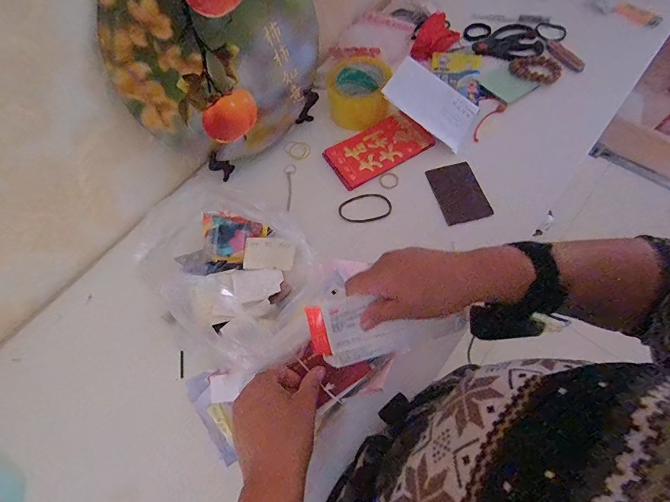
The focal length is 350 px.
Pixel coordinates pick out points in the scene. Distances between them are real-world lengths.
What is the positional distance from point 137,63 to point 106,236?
10.74 inches

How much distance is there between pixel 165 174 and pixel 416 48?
50.9cm

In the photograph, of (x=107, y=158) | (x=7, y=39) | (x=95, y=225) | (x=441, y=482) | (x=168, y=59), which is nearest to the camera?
(x=441, y=482)

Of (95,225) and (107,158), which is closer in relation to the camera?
(107,158)

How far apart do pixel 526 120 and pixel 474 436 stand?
67.2cm

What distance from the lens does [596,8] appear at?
2.294 feet

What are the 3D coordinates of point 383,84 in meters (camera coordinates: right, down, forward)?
(0.085, -0.289, 0.604)

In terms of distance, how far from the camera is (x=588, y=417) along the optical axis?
0.655 ft

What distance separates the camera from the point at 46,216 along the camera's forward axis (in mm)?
459

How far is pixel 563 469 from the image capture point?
18.3 cm

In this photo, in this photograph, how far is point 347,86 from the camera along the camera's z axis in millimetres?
622

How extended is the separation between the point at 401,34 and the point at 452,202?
39.4cm

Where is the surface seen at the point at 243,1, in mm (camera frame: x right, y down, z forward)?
(-116, -316, 441)

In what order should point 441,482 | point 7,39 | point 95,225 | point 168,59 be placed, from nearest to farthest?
1. point 441,482
2. point 7,39
3. point 168,59
4. point 95,225

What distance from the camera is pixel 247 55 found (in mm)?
480

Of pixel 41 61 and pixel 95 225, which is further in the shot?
pixel 95 225

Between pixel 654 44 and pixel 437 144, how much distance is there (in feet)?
1.758

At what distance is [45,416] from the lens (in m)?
0.440

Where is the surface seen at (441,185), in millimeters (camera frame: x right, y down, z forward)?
(166, -102, 542)

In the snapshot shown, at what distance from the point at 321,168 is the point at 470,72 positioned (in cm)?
32.9

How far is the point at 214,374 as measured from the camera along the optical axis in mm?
420

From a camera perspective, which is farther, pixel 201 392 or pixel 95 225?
pixel 95 225

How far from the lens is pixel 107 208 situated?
52.2 cm
